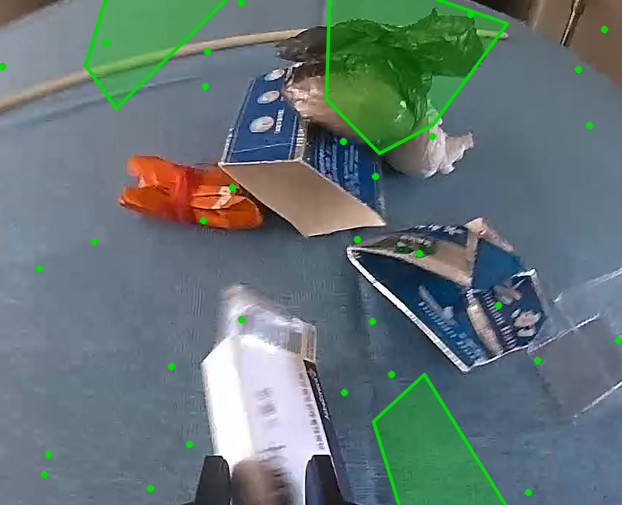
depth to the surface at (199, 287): 194 mm
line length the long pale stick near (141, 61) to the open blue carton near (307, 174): 227 mm
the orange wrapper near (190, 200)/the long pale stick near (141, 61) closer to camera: The orange wrapper
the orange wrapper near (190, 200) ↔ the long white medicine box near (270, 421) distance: 121 mm
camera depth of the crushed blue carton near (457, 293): 181 mm
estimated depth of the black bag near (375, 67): 198 mm
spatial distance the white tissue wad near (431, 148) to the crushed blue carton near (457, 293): 92 mm
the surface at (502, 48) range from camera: 449 mm
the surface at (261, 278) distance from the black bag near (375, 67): 109 mm
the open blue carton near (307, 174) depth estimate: 195 mm
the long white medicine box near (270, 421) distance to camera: 126 mm
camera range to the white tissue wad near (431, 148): 238 mm
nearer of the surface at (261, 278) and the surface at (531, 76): The surface at (261, 278)
